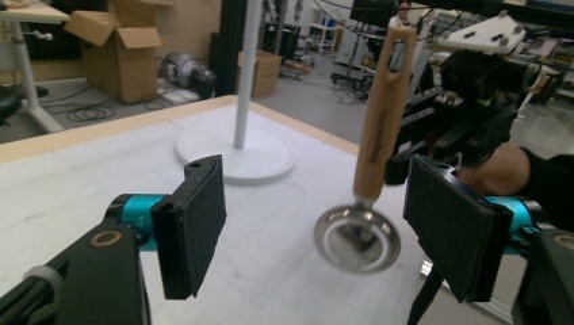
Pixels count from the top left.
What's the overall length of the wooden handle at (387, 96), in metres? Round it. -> That's around 0.12 meters.
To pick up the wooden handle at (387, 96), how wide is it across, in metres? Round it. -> I'd estimate 0.02 meters.
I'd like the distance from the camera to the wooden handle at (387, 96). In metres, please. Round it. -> Looks like 0.19 meters.
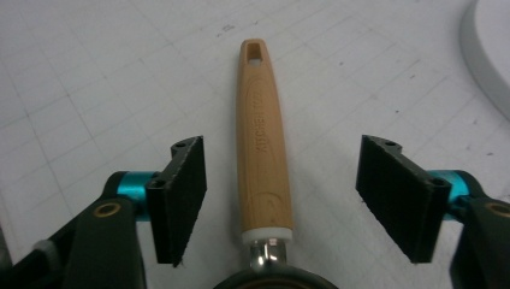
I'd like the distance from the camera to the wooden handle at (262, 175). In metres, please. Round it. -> Looks like 0.11 meters.
